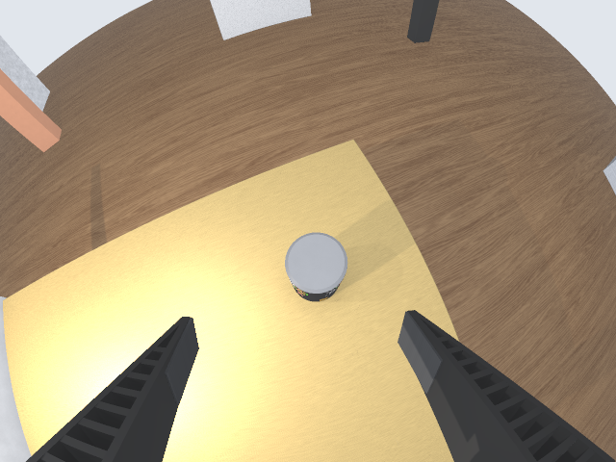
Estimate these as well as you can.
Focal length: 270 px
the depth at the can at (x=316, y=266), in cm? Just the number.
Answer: 31
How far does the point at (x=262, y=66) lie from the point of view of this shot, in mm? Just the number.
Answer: 1538
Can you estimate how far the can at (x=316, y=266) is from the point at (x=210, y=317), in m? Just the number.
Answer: 0.21
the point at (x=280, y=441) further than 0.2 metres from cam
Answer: yes
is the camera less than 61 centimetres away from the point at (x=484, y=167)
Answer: no
